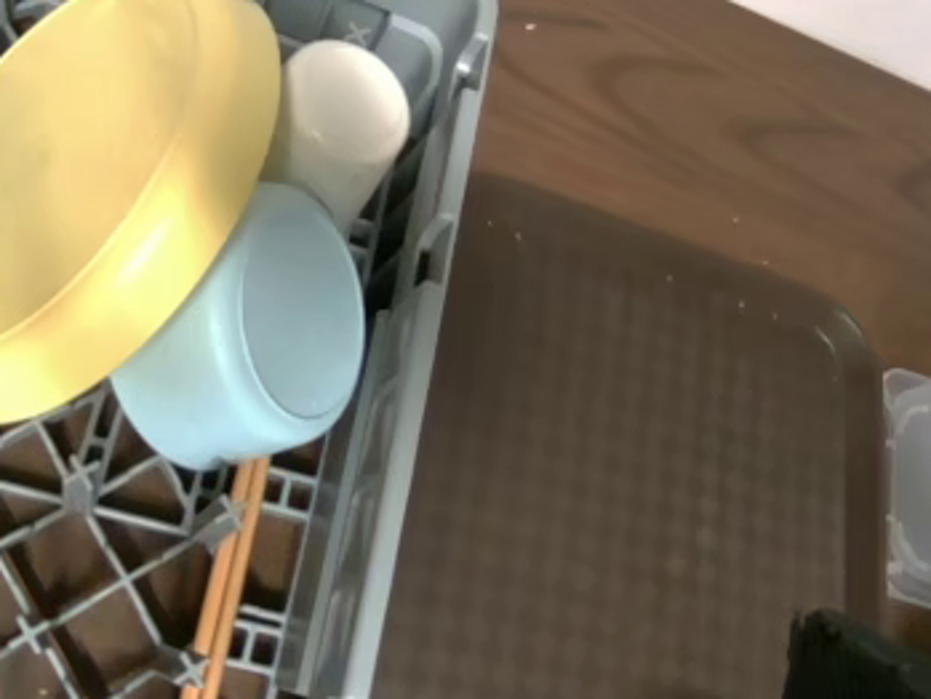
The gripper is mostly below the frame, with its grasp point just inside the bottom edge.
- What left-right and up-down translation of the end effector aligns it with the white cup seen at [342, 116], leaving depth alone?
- Left: 0.8 cm, then up: 0.7 cm.
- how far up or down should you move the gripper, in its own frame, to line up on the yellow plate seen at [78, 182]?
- Up: 0.2 cm.
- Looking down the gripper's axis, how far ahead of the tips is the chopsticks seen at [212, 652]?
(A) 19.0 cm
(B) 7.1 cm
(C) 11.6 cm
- (A) 19.0 cm
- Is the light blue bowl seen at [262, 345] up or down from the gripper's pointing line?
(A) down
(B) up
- (A) down
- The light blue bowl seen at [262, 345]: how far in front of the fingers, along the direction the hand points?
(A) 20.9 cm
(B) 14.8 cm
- (A) 20.9 cm
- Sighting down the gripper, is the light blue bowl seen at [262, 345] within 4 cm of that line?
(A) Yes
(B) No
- (B) No
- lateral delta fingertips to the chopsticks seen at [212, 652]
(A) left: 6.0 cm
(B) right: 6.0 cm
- (A) left: 6.0 cm
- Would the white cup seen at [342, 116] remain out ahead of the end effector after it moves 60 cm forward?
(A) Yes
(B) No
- (B) No
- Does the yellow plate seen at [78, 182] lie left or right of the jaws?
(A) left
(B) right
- (A) left
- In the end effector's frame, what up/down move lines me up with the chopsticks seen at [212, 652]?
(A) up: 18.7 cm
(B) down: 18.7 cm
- (B) down: 18.7 cm
